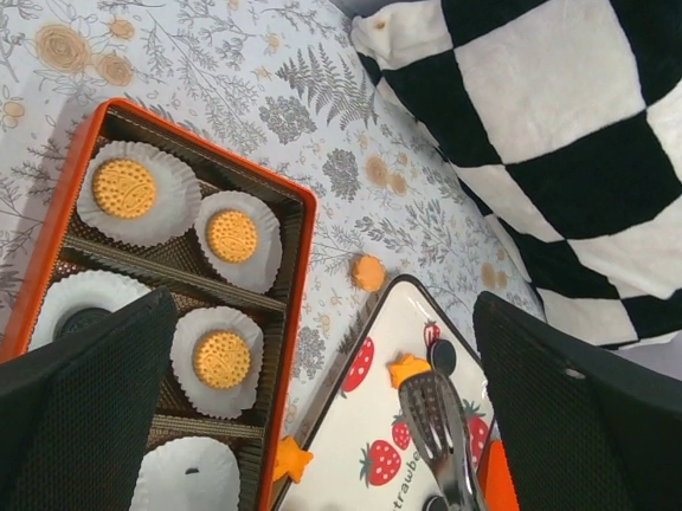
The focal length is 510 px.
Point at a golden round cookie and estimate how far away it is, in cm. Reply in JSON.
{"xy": [220, 350], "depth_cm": 42.6}
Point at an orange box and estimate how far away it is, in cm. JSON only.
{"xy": [74, 250], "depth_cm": 33.7}
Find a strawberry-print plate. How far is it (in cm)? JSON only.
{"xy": [366, 470], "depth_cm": 53.1}
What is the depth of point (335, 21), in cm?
62.2
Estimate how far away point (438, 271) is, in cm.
68.0
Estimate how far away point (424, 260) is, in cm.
66.3
